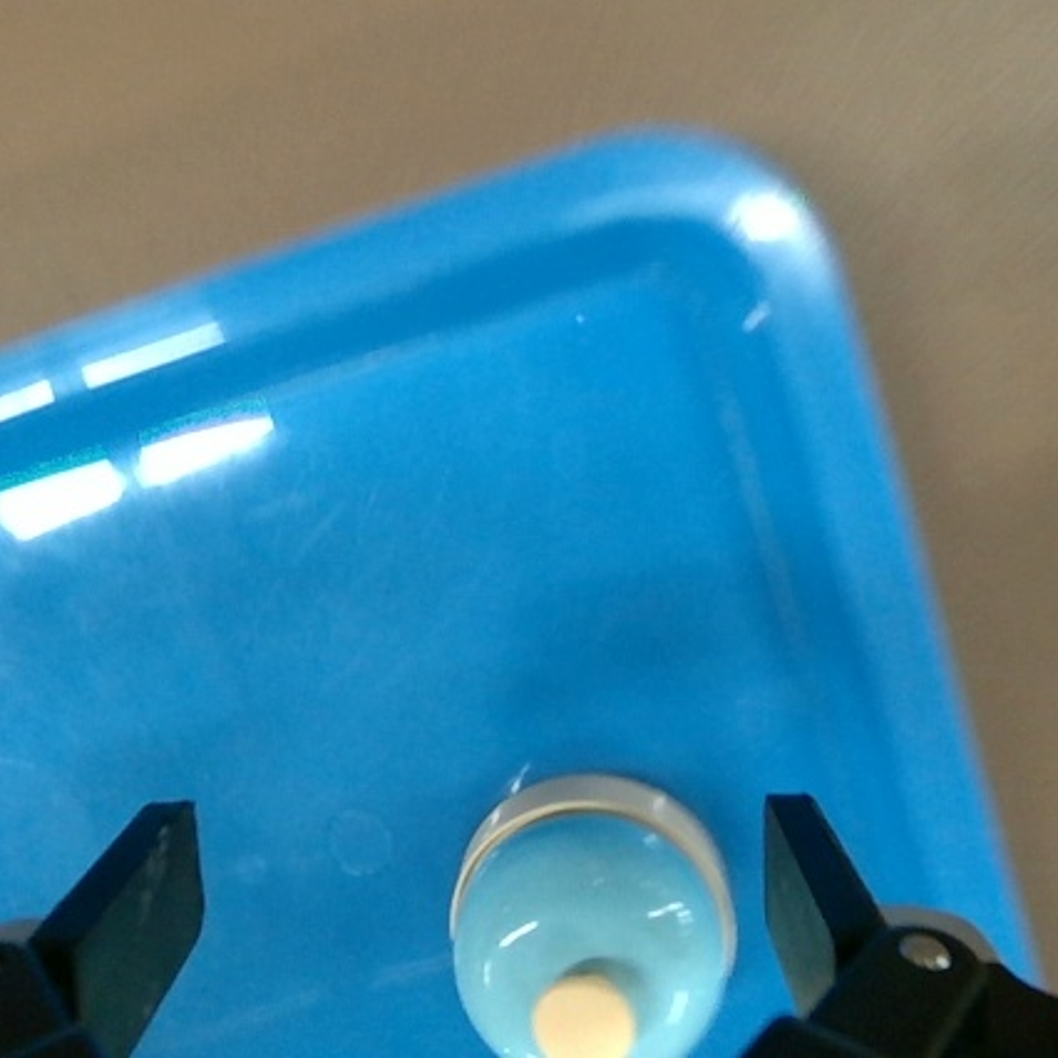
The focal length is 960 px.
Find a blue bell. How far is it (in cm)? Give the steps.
Location: (589, 910)
Endpoints: (450, 915), (733, 915)
Size in pixels = 733 - 450 = 283 px
Actual size ~ 6.2 cm
Depth = focal length * actual size / size in pixels = 960 * 6.2 / 283 = 21.0 cm
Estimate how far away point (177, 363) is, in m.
0.198
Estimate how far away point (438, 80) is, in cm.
21.0
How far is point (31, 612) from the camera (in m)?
0.233
